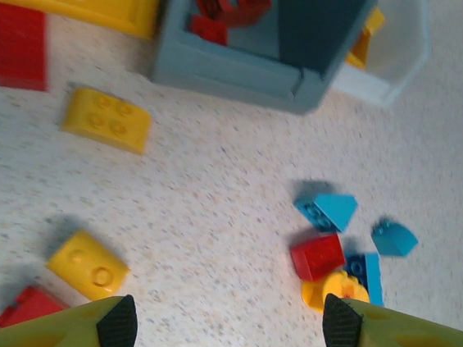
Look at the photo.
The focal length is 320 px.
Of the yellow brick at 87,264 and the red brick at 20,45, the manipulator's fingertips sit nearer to the yellow brick.
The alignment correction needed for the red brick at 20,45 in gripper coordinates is 14.5 cm to the left and 6.7 cm up.
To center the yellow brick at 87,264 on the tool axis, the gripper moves 9.4 cm to the left and 6.1 cm down.
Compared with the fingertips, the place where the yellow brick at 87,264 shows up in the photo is higher.
